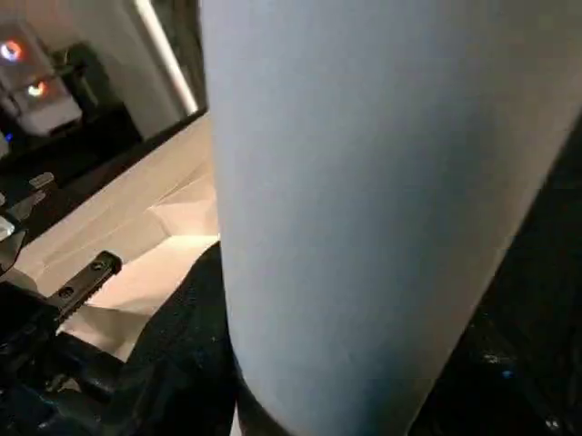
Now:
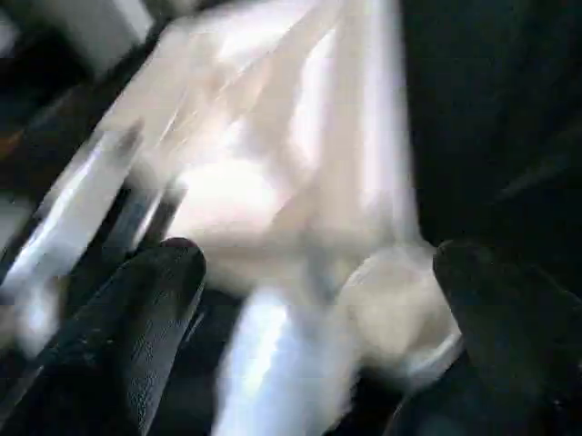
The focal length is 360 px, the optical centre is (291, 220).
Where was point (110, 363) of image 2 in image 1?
on the gripper
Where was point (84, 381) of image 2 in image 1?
on the gripper
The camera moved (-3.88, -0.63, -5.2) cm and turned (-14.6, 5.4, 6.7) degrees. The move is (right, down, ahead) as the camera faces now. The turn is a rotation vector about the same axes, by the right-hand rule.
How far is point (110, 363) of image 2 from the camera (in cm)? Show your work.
Match in image 1: it moves with the camera, so can't triangulate
Depth by eye ≈ 6.2 cm
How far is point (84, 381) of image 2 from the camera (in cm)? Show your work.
Match in image 1: it moves with the camera, so can't triangulate
Depth by eye ≈ 5.9 cm
